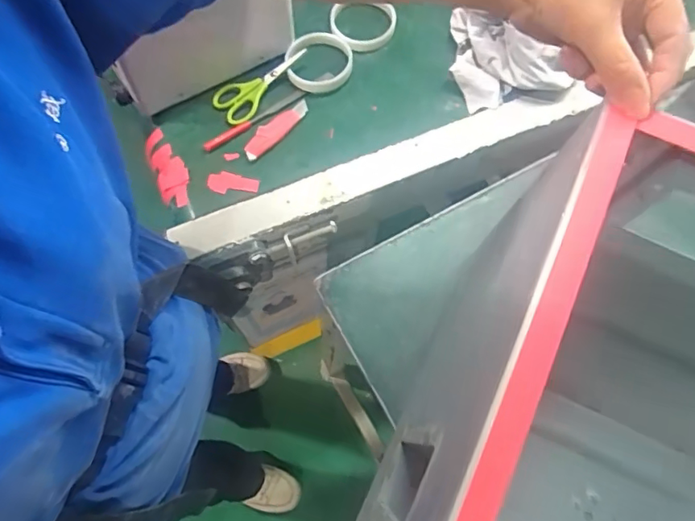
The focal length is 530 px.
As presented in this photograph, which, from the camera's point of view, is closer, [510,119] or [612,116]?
[612,116]

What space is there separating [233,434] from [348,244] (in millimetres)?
740

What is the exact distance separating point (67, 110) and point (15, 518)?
0.663 feet

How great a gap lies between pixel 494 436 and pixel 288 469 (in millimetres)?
1032

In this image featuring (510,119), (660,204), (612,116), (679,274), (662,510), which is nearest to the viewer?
(612,116)

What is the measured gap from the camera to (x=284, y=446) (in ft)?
4.012

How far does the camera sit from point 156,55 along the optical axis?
0.762 m

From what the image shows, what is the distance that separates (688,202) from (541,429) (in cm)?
28.1

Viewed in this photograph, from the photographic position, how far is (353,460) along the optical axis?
121.1 cm

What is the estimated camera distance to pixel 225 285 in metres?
0.567

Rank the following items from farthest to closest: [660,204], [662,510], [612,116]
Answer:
[662,510]
[660,204]
[612,116]

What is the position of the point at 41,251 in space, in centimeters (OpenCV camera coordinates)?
(-13.4, -0.4, 23.1)

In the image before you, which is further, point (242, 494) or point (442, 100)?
point (242, 494)

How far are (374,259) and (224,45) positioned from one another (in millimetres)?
387

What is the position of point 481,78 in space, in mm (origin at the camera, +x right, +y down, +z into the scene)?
(163, -222, 652)

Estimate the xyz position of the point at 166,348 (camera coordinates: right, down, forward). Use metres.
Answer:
(-0.148, 0.071, 0.432)

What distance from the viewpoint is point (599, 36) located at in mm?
281

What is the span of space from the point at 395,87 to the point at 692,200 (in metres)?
0.398

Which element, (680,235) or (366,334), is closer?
(680,235)

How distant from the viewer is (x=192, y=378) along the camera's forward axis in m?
0.455

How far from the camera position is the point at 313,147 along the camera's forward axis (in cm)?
63.0

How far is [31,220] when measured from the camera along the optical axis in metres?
0.229

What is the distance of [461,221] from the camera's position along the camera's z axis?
2.008 ft
